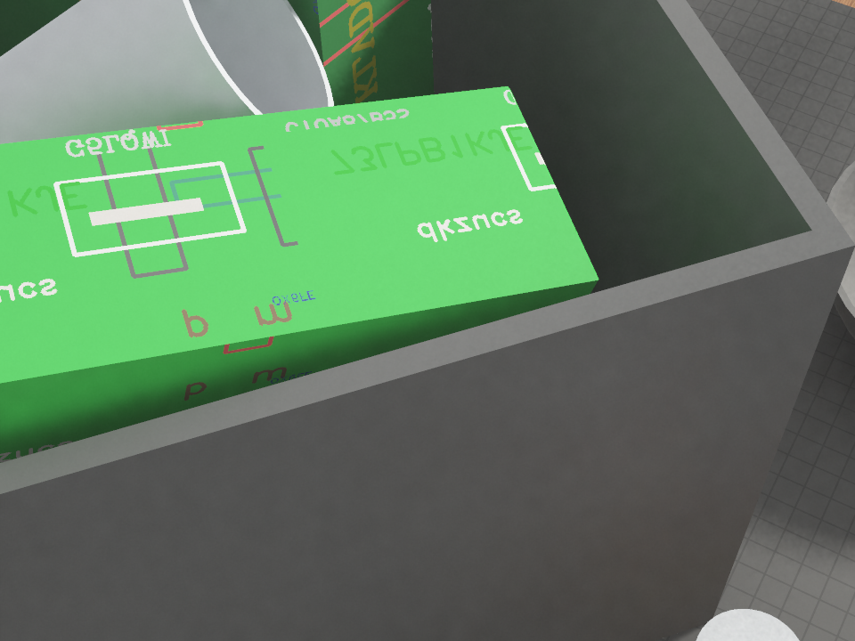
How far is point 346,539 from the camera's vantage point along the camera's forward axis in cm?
39.2

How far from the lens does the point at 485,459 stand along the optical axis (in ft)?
1.262

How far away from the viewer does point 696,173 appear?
426 mm

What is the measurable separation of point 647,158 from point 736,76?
0.062 meters

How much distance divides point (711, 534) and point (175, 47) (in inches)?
9.31

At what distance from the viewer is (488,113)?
39.0 centimetres

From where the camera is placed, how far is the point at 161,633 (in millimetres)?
397

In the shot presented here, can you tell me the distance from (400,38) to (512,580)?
0.178 metres

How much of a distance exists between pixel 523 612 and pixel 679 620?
8.3cm

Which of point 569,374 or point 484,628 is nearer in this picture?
point 569,374

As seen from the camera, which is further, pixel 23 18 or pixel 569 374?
pixel 23 18

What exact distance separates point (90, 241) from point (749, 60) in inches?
18.31

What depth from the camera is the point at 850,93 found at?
0.708 metres

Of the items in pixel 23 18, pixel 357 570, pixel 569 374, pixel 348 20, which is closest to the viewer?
pixel 569 374

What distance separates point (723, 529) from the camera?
47.7 cm

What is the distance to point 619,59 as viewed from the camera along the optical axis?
0.458m

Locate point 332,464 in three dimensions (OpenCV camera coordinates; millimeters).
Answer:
(-23, 36, 359)

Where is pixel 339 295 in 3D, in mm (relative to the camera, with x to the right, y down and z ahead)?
(-21, -6, 347)

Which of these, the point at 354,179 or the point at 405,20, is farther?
the point at 405,20

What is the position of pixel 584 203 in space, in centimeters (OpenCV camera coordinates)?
(5.7, -4.2, 52.6)

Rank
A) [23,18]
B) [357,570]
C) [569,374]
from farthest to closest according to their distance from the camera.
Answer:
1. [23,18]
2. [357,570]
3. [569,374]

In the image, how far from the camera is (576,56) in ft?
1.618

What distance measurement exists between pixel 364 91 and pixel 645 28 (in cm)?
9.4
